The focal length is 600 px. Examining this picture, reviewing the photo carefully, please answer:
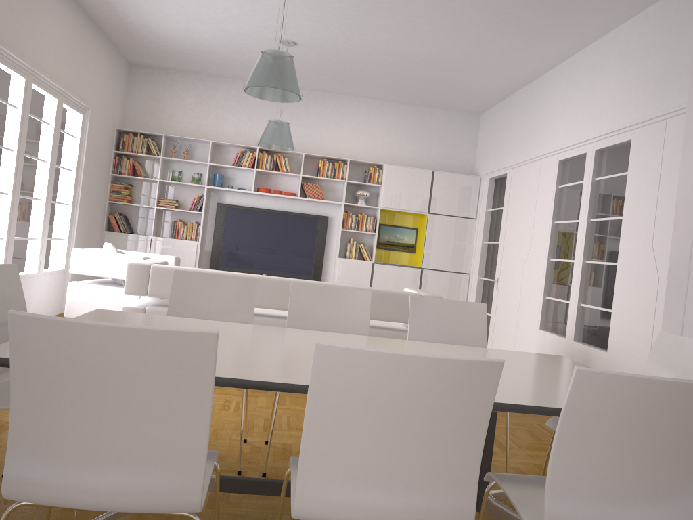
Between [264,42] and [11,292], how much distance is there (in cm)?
539

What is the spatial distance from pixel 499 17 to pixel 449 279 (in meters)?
4.26

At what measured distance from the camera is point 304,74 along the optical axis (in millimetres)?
8321

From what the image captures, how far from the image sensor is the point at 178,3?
6274mm

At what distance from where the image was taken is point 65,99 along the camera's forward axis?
652 cm

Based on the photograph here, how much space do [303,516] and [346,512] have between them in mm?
112

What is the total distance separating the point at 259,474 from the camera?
2.96 meters

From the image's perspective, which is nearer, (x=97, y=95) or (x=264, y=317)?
(x=264, y=317)

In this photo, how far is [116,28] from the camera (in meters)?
7.32

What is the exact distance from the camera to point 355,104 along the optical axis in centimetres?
921

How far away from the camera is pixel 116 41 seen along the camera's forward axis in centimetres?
783

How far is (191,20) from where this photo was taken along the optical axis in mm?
6728

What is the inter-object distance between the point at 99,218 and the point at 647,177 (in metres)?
6.72

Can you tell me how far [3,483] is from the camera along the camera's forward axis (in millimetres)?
1433

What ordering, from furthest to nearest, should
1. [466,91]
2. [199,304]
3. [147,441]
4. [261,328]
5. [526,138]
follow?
[466,91] → [526,138] → [199,304] → [261,328] → [147,441]

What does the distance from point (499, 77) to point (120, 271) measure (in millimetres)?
5010

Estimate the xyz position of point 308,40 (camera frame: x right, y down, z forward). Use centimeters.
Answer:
(-44, -239, 693)

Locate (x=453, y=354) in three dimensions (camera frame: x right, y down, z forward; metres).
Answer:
(0.50, 0.50, 2.81)

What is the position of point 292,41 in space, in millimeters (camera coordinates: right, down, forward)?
(-631, -2411, 7033)

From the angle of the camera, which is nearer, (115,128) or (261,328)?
(261,328)

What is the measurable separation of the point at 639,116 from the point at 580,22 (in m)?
1.15

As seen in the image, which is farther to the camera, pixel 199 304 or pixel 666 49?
pixel 666 49

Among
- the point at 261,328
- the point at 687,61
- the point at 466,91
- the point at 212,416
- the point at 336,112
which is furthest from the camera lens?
the point at 336,112
